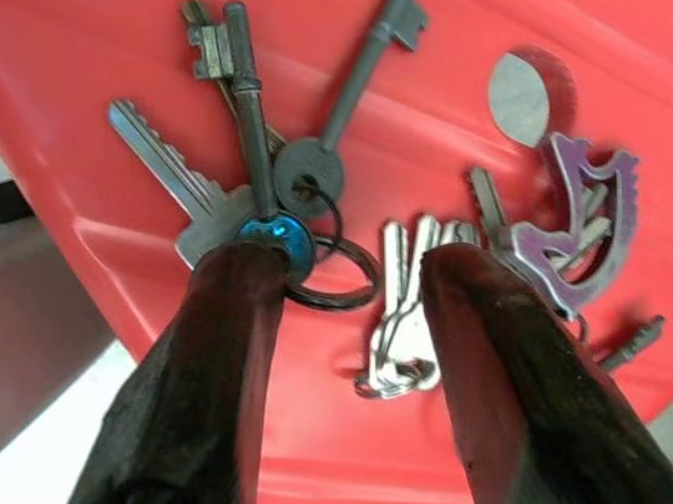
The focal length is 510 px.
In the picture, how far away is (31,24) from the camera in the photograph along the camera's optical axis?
0.097 metres

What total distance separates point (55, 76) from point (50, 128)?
11 mm

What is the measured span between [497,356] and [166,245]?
7.7 centimetres

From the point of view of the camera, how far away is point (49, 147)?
0.334ft

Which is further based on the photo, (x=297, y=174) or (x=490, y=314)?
(x=297, y=174)

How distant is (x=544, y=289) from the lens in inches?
5.36

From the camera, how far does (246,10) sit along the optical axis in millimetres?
105

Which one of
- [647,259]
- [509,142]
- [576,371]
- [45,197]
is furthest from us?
[647,259]

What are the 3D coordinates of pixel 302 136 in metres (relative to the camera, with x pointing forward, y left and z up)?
(0.116, 0.008, 0.027)

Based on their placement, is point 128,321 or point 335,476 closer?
point 128,321

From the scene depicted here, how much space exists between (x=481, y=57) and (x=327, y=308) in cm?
7.6

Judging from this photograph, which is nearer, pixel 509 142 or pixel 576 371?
pixel 576 371

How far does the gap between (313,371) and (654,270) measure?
0.383 ft

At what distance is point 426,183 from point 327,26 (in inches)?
1.81

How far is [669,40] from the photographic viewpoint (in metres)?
0.148

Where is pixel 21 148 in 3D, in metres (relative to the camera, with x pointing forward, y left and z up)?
(0.101, 0.064, 0.021)

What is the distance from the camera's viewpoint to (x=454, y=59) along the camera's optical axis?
0.413 feet

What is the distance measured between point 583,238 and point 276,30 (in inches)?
3.98

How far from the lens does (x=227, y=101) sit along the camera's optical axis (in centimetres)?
10.9

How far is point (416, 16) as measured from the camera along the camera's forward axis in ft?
0.391

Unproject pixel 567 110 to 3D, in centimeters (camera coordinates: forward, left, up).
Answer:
(14.1, -6.5, 4.0)

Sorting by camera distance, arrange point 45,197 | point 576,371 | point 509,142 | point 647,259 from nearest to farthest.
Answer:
point 576,371 < point 45,197 < point 509,142 < point 647,259

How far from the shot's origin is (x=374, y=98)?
120mm
